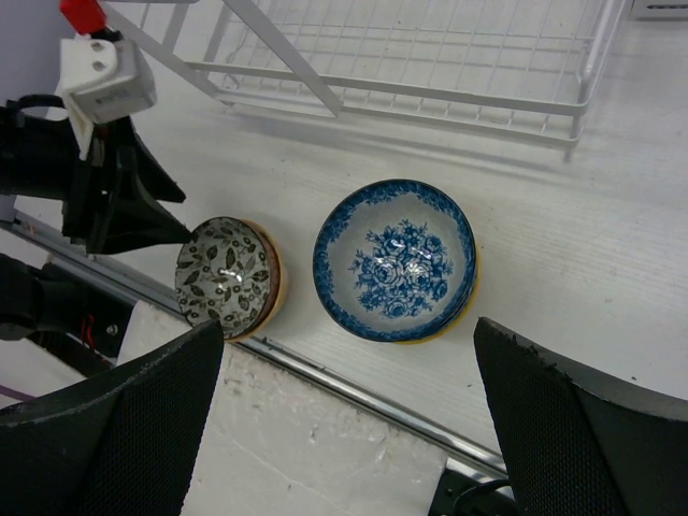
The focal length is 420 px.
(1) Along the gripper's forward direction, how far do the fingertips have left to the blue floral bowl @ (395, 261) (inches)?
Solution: approx. 5.3 inches
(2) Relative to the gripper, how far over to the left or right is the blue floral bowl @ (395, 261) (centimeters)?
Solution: 3.5 centimeters to the right
